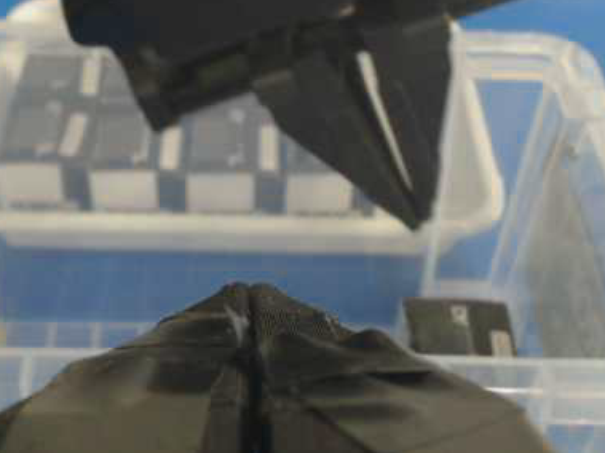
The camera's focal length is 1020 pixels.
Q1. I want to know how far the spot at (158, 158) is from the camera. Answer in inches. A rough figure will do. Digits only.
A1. 19

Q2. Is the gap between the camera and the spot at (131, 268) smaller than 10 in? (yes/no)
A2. No

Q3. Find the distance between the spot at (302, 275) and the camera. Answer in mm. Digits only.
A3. 534

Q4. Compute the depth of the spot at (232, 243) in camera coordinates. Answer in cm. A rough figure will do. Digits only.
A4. 53

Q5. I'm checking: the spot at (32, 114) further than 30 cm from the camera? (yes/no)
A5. Yes

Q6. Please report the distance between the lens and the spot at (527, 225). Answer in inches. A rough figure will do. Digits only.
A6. 19

